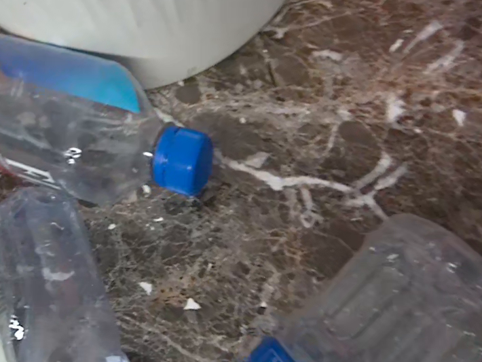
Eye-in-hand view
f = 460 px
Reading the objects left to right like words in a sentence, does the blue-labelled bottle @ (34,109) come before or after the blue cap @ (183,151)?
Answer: before
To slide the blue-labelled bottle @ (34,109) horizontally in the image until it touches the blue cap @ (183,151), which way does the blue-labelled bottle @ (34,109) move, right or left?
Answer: right
